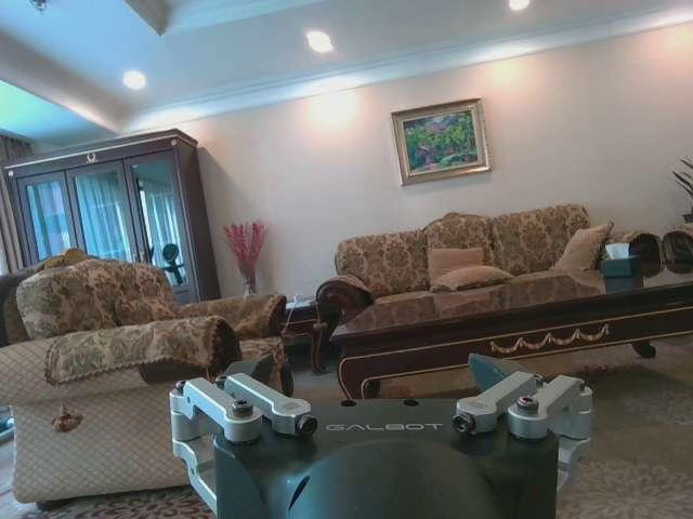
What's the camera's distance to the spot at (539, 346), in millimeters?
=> Roughly 1680 mm from the viewpoint.
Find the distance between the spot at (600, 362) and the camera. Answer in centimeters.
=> Depth: 238.8 cm.
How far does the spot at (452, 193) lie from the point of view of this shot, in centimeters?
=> Around 382.4 cm.
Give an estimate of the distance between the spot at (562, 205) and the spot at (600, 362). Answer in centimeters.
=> Estimated: 155.5 cm.
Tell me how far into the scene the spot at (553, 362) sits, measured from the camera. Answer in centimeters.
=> 255.9 cm or so.
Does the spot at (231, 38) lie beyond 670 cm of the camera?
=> no
